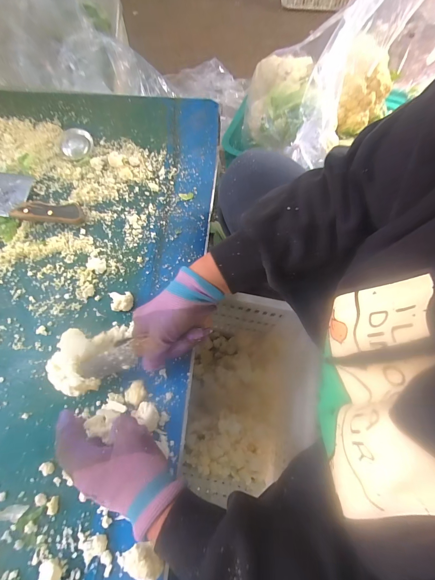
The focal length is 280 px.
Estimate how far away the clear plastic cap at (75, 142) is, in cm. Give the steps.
Opposite edges: (60, 144), (93, 144)
True span ≈ 5.7 cm
Apparent span = 93 - 60 = 33 px
Depth = focal length * true span / apparent span = 280 * 5.7 / 33 = 48.4 cm
